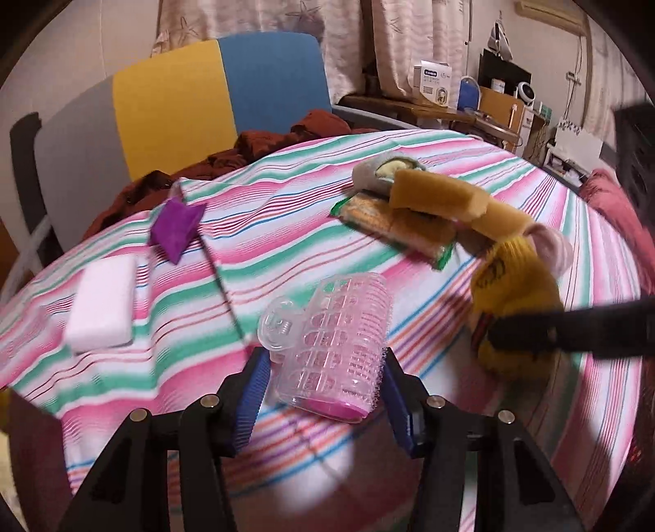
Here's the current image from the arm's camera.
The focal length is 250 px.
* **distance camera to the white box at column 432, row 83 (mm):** 703
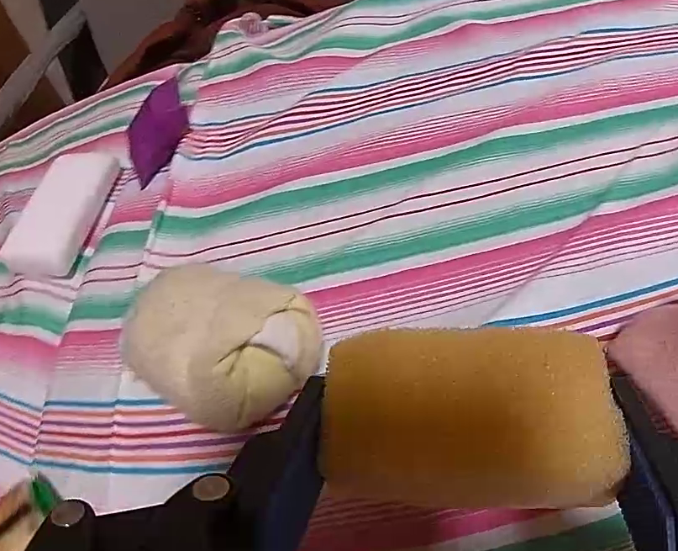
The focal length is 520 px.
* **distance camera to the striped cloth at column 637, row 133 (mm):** 208
